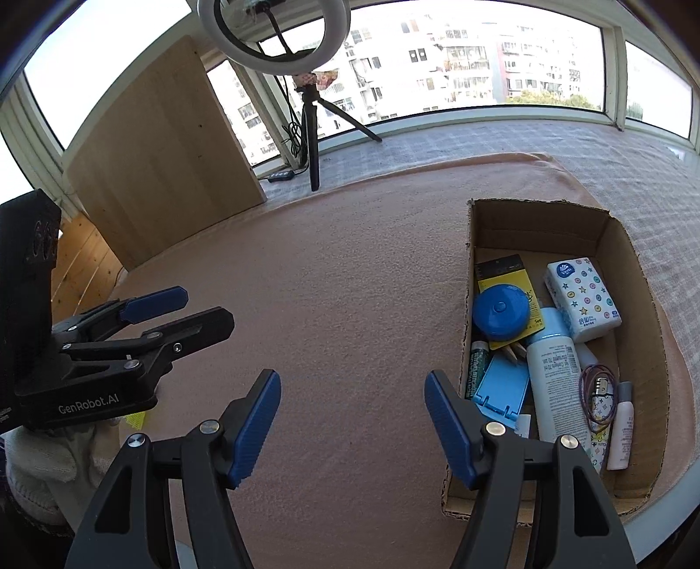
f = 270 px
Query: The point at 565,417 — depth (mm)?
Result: around 129 mm
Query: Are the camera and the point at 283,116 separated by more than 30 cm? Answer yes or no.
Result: yes
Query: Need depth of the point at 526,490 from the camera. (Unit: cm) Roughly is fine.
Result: around 13 cm
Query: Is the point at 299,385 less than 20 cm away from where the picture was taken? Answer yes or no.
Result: no
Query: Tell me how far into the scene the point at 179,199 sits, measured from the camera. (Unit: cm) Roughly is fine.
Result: around 48 cm
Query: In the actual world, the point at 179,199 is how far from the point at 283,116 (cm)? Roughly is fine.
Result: around 29 cm
